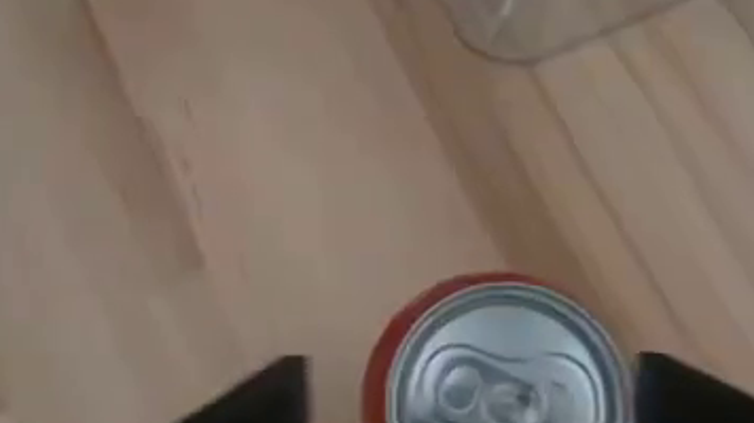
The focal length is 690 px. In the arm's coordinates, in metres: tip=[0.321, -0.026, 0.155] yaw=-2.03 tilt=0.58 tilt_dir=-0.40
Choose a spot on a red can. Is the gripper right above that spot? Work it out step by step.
Red can: pixel (503, 405)
Going straight down, the gripper lands at: (449, 387)
Error right in the picture ~ 0.012 m
Error up in the picture ~ -0.003 m
Picture right, in the arm's axes = (cos(yaw), sin(yaw)) = (cos(-2.03), sin(-2.03)) = (-0.443, -0.896)
Picture up, in the arm's axes = (-sin(yaw), cos(yaw)) = (0.896, -0.443)
Move = error right * picture right + error up * picture up = 0.012 * (-0.443, -0.896) + (-0.003) * (0.896, -0.443) = (-0.008, -0.009) m
Target = tip + move = (0.321, -0.026) + (-0.008, -0.009) = (0.313, -0.035) m
Distance to move = sqrt((-0.008)**2 + (-0.009)**2) = 0.012 m
Lined up (within 0.02 m)? 0.012 < 0.02, so yes
